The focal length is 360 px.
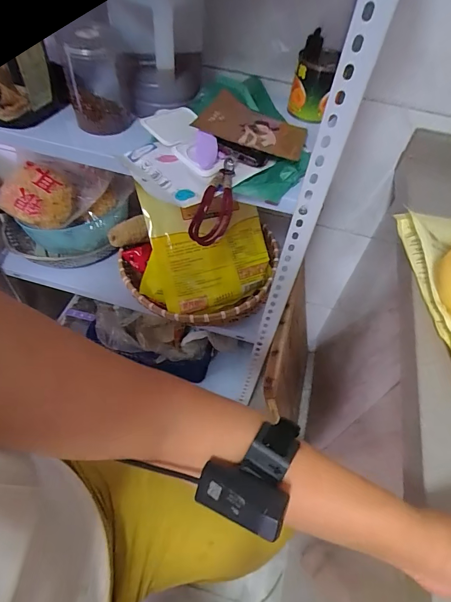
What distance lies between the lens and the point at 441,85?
595mm

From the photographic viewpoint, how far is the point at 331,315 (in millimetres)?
1117

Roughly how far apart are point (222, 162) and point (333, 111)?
0.163m

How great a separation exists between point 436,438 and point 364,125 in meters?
0.556

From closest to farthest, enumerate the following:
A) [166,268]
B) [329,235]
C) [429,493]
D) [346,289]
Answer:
[429,493], [166,268], [329,235], [346,289]

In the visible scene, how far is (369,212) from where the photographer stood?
0.828 m

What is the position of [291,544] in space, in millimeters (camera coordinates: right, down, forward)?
(168, 617, 913)

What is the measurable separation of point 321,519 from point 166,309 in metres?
0.494

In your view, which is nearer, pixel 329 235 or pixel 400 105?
pixel 400 105

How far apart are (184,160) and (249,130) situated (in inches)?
4.61

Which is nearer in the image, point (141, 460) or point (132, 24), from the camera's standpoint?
point (141, 460)

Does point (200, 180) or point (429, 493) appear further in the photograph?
point (200, 180)

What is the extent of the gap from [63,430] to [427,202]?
78.5 cm

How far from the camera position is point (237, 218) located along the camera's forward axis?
2.515 ft

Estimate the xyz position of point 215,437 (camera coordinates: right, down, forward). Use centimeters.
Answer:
(-0.9, 11.6, 30.6)

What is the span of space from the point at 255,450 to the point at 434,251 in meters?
0.382

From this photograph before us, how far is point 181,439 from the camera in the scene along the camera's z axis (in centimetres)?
29.8

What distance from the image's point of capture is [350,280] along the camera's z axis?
0.991 meters

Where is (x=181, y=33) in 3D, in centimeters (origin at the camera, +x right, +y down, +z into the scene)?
(-7.3, -44.4, 59.9)

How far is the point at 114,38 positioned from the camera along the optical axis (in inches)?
20.07

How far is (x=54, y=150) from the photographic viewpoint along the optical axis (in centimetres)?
54.6

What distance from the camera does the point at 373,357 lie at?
648 mm

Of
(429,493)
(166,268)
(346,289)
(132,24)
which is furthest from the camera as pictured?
(346,289)
